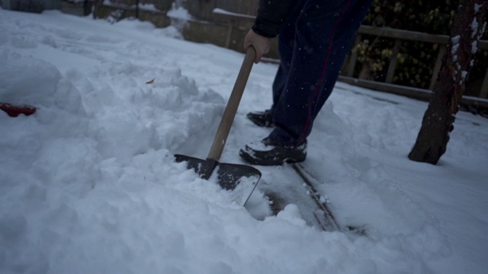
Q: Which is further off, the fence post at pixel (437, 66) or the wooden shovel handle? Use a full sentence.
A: Measured from the camera, the farther of the fence post at pixel (437, 66) and the wooden shovel handle is the fence post.
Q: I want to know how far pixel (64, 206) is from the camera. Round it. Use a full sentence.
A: The image puts pixel (64, 206) at a depth of 1.2 m.
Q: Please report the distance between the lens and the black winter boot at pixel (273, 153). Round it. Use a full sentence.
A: The distance between the camera and the black winter boot at pixel (273, 153) comes out to 2.0 m.
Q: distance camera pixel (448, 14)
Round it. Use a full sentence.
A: Relative to the camera, pixel (448, 14) sits at a depth of 3.9 m.
